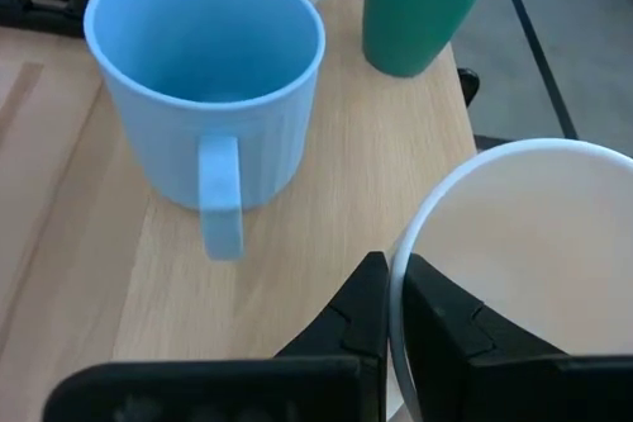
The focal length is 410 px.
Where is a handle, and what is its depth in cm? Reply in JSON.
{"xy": [219, 176], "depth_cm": 13.7}
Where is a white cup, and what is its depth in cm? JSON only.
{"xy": [557, 228], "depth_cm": 13.9}
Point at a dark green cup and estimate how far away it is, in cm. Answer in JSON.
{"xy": [419, 4], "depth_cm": 24.4}
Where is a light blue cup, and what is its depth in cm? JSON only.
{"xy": [205, 41], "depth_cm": 19.4}
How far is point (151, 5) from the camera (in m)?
0.169
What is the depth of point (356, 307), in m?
0.073
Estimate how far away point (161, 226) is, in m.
0.203
